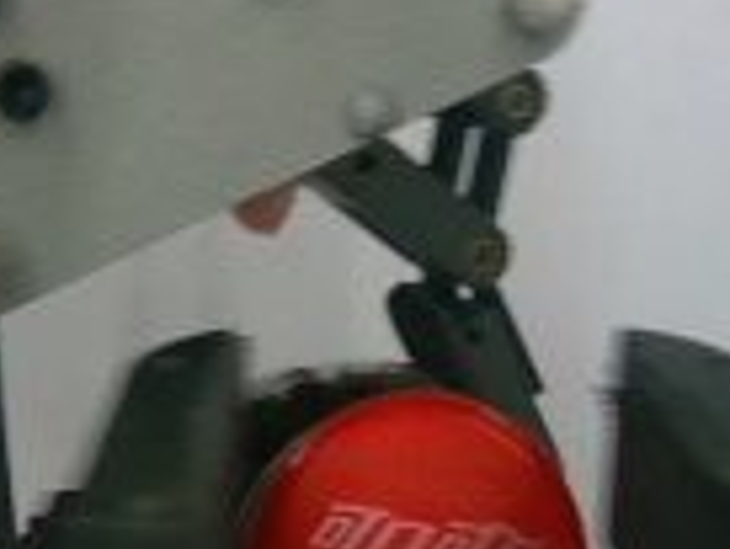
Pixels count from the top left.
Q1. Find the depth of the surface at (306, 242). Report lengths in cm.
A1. About 30.9 cm.

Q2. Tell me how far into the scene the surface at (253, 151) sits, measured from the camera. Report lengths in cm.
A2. It's about 12.5 cm away.

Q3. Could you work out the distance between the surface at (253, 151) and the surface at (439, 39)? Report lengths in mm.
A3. Approximately 23 mm.

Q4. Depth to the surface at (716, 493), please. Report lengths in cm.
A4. That's 8.2 cm.

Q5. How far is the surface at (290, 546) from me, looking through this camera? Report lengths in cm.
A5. It's 9.6 cm away.

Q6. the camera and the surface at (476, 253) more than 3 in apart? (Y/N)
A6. Y

